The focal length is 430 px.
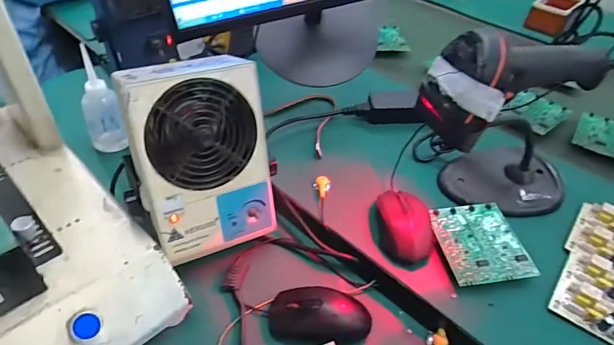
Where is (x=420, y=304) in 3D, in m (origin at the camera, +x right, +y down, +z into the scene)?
(0.129, 0.151, 0.486)

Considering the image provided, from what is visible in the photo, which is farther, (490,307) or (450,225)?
(450,225)

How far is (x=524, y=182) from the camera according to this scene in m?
0.580

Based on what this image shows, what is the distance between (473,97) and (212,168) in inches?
10.93

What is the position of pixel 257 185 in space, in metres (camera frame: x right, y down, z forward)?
(-0.059, 0.016, 0.507)

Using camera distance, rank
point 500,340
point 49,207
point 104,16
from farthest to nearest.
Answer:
point 104,16 > point 49,207 > point 500,340

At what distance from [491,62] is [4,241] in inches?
17.84

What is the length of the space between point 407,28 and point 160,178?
0.733m

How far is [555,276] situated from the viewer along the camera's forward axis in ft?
1.565

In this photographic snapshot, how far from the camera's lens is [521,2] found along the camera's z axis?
955 mm

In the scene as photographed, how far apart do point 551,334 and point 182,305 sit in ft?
1.273

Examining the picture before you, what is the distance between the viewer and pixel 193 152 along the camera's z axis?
1.502ft

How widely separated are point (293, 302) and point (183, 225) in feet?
0.499

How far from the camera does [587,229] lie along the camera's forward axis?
52.2cm

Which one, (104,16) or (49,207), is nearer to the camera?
(49,207)

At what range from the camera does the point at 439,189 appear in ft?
1.934

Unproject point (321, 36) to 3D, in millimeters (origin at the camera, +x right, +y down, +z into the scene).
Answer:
(22, -212, 673)

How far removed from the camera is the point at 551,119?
2.200 ft

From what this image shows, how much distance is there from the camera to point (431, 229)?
0.511 metres

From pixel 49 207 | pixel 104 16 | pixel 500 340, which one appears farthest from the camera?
pixel 104 16

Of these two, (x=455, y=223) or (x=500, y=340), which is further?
(x=455, y=223)

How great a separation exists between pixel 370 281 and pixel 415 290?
5.9cm

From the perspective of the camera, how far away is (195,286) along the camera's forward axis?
1.676 ft
